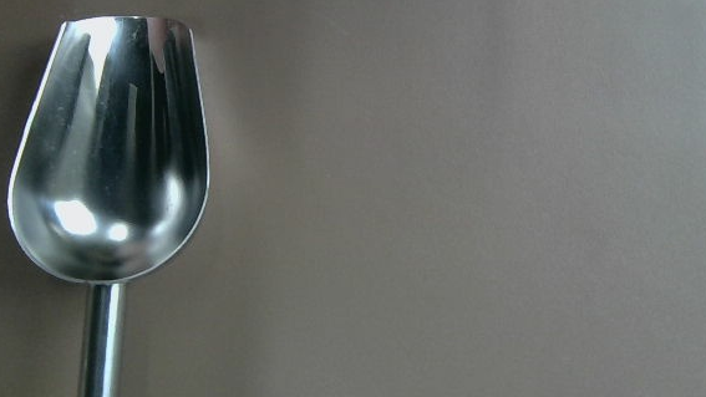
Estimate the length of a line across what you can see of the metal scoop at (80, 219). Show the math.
Real size ≈ 8.6 cm
Edge pixels: (8, 197), (178, 249)
Size in pixels = √((178 − 8)² + (249 − 197)²) = 178 px
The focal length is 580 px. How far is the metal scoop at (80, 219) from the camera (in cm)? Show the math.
Depth = focal length × real size / size in pixels = 580 × 8.6 / 178 = 28.0 cm
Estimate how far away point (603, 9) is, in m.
0.341
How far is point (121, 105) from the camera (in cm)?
31.0
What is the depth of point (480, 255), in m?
0.330
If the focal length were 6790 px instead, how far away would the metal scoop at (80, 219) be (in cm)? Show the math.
Depth = focal length × real size / size in pixels = 6790 × 8.6 / 178 = 328.1 cm
